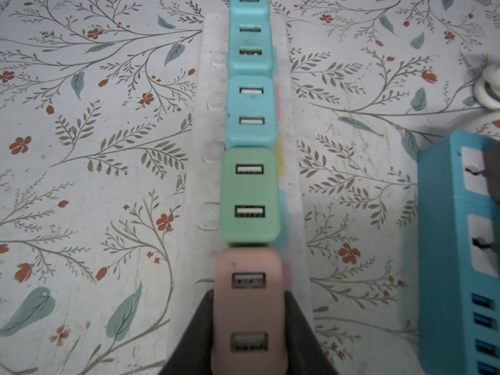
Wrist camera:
- If a divider were set up midway between the teal strip at pixel <441, 276> and the pink adapter at pixel <248, 308>, which compartment would the pink adapter at pixel <248, 308> end up in, from the camera's view: right or left?
= left
- If the image were spun half a turn in its own plane, would the pink adapter at pixel <248, 308> lie to the right or left of the teal strip at pixel <441, 276>?
= right
- If pixel size alone were used to judge real size, would that method underestimate or overestimate the pink plug at pixel <248, 259> relative to the teal strip at pixel <441, 276>?
= overestimate
